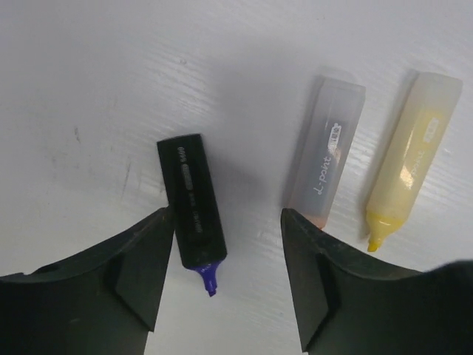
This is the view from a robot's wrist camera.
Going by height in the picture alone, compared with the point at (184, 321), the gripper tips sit higher.
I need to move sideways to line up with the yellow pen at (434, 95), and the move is 11 cm right.
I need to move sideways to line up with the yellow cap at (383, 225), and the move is 9 cm right.
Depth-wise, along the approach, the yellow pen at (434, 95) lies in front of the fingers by 4 cm.
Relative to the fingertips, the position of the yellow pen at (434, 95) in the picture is higher.
